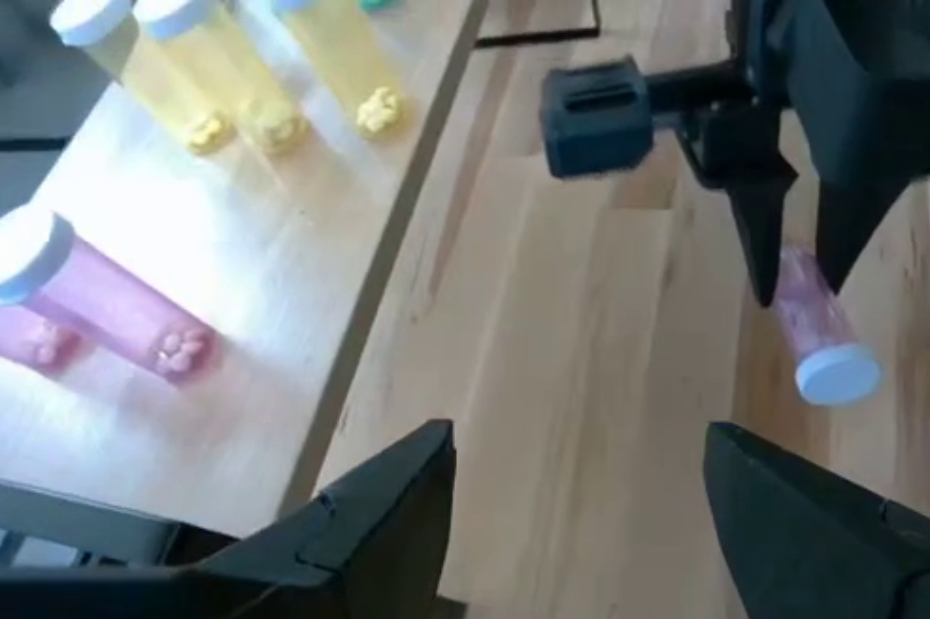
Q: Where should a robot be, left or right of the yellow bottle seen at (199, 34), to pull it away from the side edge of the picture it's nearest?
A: Right
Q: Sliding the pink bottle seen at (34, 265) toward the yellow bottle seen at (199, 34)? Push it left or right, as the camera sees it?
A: Right
